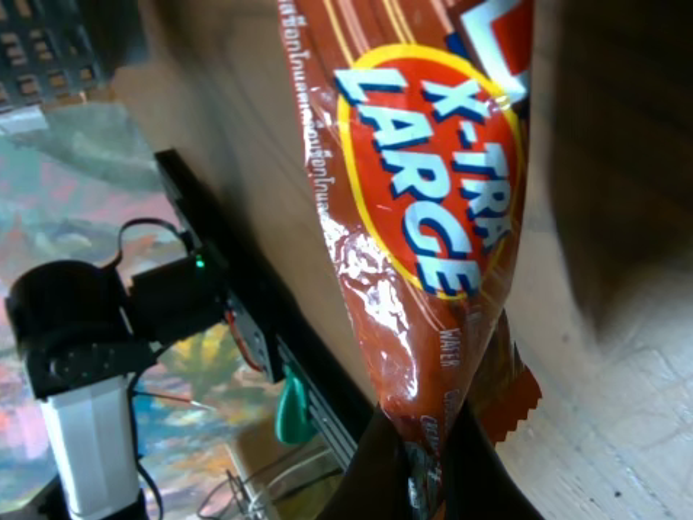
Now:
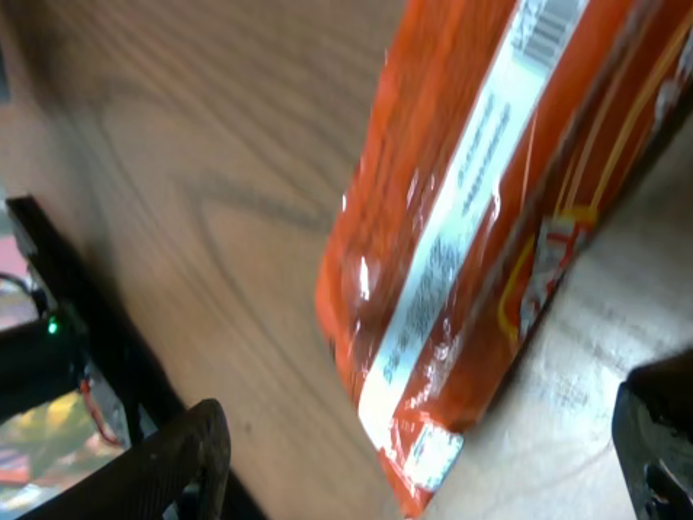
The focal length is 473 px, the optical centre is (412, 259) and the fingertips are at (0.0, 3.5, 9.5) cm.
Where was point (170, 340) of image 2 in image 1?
[301, 272]
